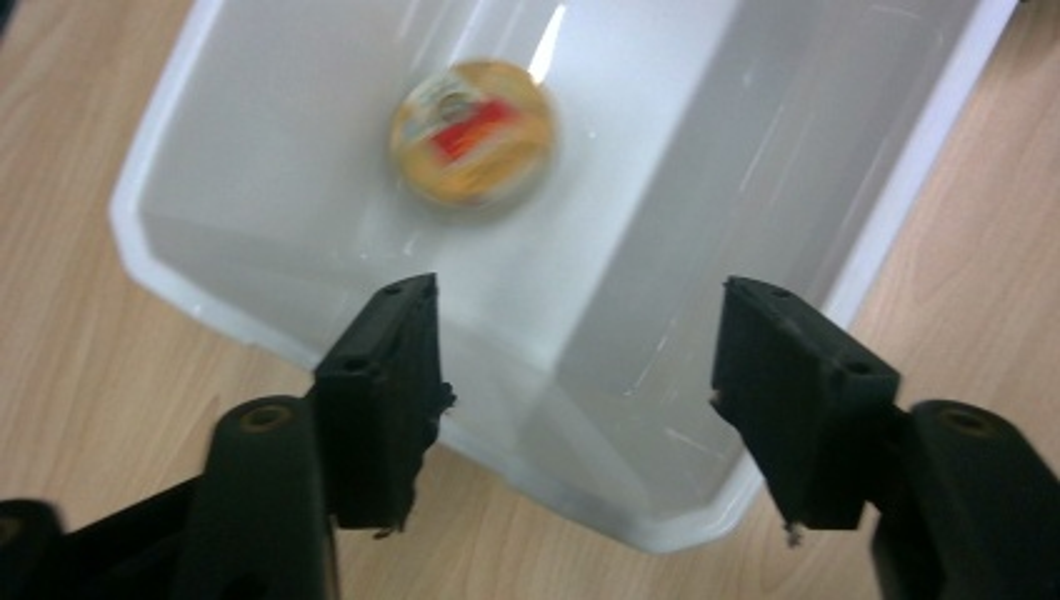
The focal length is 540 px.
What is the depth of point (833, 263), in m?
0.13
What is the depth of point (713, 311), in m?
0.25
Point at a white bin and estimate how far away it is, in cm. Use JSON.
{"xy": [756, 113], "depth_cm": 24.7}
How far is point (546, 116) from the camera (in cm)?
24.1
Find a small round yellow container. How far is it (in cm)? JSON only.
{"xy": [473, 131], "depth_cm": 23.8}
